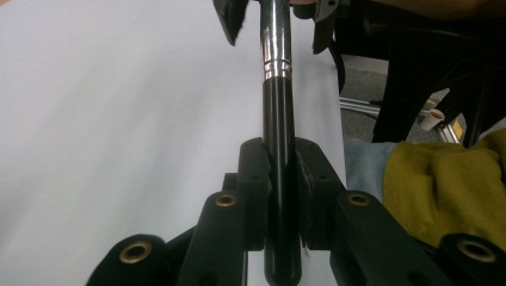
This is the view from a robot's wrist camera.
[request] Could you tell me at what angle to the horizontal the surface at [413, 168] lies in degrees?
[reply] 26°
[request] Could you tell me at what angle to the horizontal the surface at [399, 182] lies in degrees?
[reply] 32°
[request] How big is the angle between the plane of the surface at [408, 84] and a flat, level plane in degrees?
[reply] 87°
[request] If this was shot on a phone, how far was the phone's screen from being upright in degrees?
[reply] 50°
